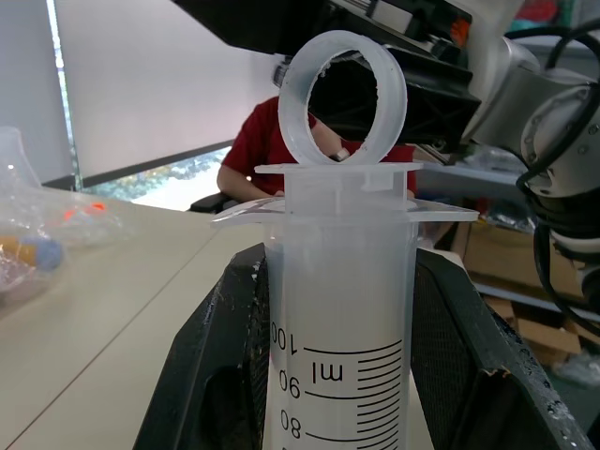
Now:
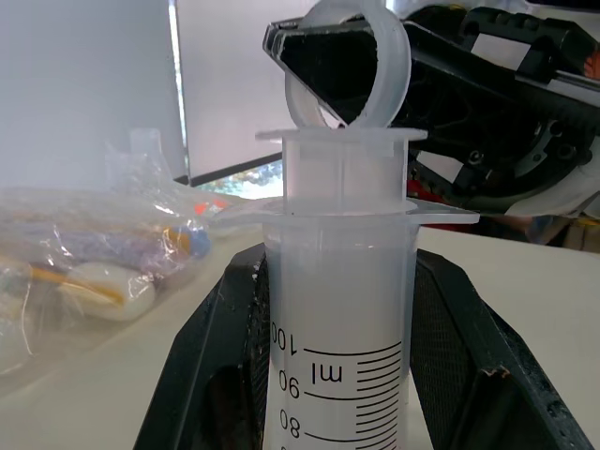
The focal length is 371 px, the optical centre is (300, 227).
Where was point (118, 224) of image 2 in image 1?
out of view
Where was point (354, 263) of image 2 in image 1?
moved
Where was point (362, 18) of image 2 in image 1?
moved
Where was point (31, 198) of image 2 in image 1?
out of view
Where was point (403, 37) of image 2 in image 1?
moved
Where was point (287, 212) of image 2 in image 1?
moved
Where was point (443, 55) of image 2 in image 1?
moved
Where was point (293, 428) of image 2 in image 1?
moved
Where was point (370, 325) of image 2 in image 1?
moved
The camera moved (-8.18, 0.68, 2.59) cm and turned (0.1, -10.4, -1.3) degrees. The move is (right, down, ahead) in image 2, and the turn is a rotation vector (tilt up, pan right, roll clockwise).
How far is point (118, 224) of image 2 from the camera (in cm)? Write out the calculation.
Match in image 1: out of view, so can't triangulate
Estimated depth ≈ 36.6 cm
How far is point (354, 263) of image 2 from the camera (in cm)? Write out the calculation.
Match in image 1: it moved, so can't triangulate
Estimated depth ≈ 7.9 cm
